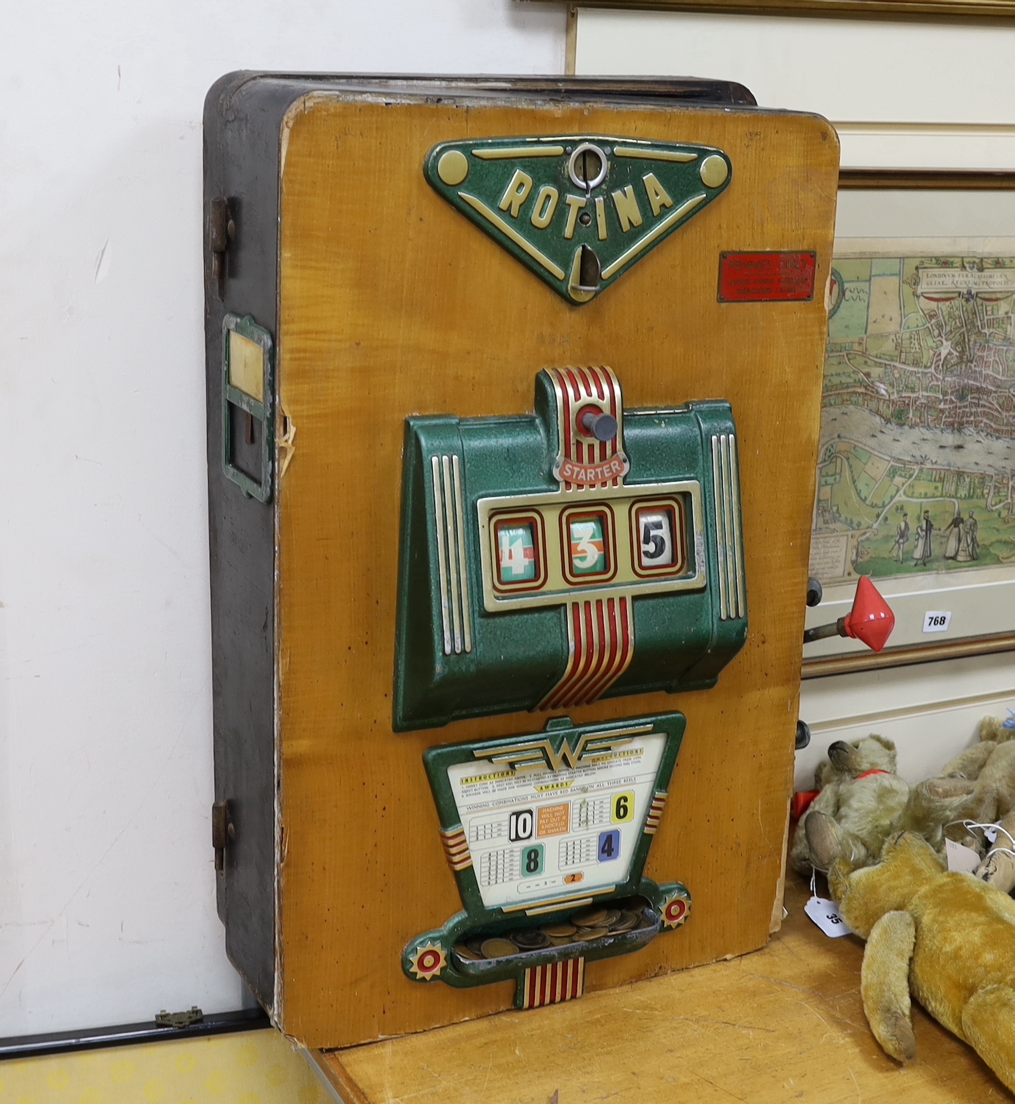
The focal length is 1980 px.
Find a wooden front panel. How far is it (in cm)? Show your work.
Position in the image: (469, 360)
Edges: (443, 1023), (576, 108)
Size in pixels = √((576 - 443)² + (1023 - 108)²) = 925 px
Real size ≈ 67.9 cm
Depth = focal length × real size / size in pixels = 1980 × 67.9 / 925 = 145.3 cm
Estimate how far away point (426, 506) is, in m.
1.388
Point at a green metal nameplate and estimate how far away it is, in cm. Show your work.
Position in the image: (577, 199)
Edges: (431, 183), (711, 201)
Size in pixels = √((711 - 431)² + (201 - 183)²) = 281 px
Real size ≈ 19.9 cm
Depth = focal length × real size / size in pixels = 1980 × 19.9 / 281 = 140.2 cm
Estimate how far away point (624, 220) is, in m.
1.415
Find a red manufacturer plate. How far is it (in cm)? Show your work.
Position in the image: (766, 277)
Edges: (719, 278), (813, 275)
Size in pixels = √((813 - 719)² + (278 - 275)²) = 94 px
Real size ≈ 7.1 cm
Depth = focal length × real size / size in pixels = 1980 × 7.1 / 94 = 149.6 cm
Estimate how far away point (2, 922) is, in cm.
165.2
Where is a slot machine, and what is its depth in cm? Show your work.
Position in the image: (503, 530)
Edges: (469, 1014), (536, 79)
Size in pixels = √((536 - 469)² + (1014 - 79)²) = 937 px
Real size ≈ 68.8 cm
Depth = focal length × real size / size in pixels = 1980 × 68.8 / 937 = 145.4 cm
